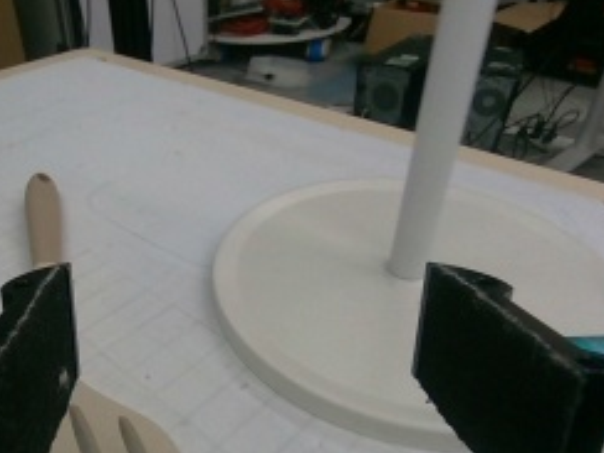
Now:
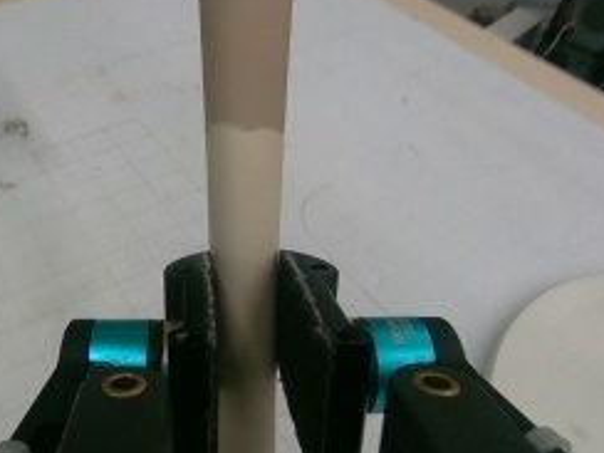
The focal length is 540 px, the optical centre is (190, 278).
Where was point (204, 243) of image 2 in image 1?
[10, 230]
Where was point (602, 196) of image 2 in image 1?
[311, 156]
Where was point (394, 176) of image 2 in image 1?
[162, 170]
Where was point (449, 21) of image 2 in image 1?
[210, 81]
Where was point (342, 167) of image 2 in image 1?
[123, 171]
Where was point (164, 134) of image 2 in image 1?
out of view
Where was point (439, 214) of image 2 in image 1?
[193, 184]
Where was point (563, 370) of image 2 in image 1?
[266, 241]
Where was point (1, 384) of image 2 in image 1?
out of view
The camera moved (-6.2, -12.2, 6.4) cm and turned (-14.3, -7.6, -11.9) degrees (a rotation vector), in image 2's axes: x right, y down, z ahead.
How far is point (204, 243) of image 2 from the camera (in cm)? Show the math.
Same point in image 1: (10, 230)
Lens distortion: small
Without the rotation = (10, 230) rotated by (14.3, 7.6, 11.9) degrees = (106, 62)
Disparity in y = 62 - 243 = -181 px
Pixels from centre = 62 - 278 = -216 px
Depth = (focal length * move down - pixels from centre * move ahead) / disparity = (540 * (-12.2) - (-216) * 6.4) / (-181) = (-6588 - (-1382.4)) / (-181) = -5205.6 / (-181) = 28.8 cm
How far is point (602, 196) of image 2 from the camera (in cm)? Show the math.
Same point in image 1: (311, 156)
Lens distortion: small
Without the rotation = (311, 156) rotated by (14.3, 7.6, 11.9) degrees = (445, 35)
Disparity in y = 35 - 196 = -161 px
Pixels from centre = 35 - 278 = -243 px
Depth = (focal length * move down - pixels from centre * move ahead) / disparity = (540 * (-12.2) - (-243) * 6.4) / (-161) = (-6588 - (-1555.2)) / (-161) = -5032.8 / (-161) = 31.3 cm
